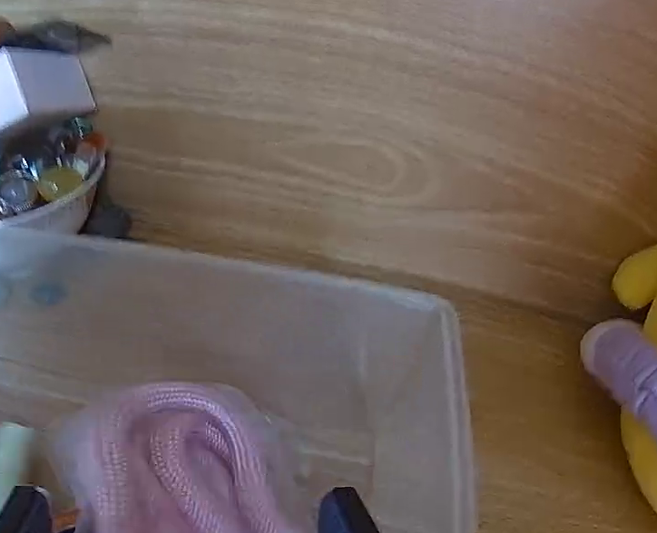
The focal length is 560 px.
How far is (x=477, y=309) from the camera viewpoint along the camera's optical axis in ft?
1.014

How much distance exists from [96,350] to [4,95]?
12.1cm

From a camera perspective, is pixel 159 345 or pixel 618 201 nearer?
pixel 159 345

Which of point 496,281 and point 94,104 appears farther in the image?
point 496,281

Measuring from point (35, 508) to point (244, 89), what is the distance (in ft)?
0.756

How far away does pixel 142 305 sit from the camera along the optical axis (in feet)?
0.631

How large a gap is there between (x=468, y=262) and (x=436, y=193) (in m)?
0.045

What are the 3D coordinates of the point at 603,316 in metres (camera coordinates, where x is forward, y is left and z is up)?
(0.314, -0.170, -0.023)

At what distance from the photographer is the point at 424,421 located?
0.548 feet

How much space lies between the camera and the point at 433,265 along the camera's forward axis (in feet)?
1.036

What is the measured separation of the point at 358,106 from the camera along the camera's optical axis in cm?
27.2

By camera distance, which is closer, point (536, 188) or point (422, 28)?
point (422, 28)

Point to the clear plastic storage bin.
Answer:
(455,396)

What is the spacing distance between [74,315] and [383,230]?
17.1cm

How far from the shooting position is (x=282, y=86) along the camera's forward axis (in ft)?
0.885

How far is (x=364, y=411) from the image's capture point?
21.5 cm

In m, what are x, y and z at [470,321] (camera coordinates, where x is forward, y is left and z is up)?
(0.299, -0.078, -0.027)

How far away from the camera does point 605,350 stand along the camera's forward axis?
0.222 m
